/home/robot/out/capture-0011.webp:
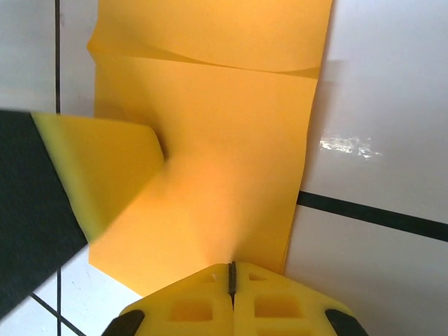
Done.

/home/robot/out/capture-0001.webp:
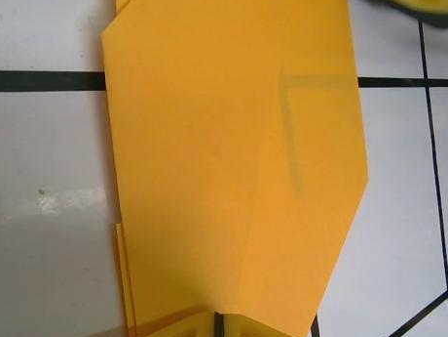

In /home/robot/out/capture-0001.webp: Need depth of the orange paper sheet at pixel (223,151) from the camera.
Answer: Its depth is about 10.1 centimetres.
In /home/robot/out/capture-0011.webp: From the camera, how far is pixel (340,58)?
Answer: It's roughly 7.1 centimetres from the lens.
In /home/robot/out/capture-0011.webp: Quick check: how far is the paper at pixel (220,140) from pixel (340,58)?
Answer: Best guess: 4.1 centimetres.
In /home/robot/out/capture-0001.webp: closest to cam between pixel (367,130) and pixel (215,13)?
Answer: Pixel (215,13) is nearer the lens.
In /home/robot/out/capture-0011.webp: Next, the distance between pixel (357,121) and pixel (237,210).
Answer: Roughly 4.3 centimetres.
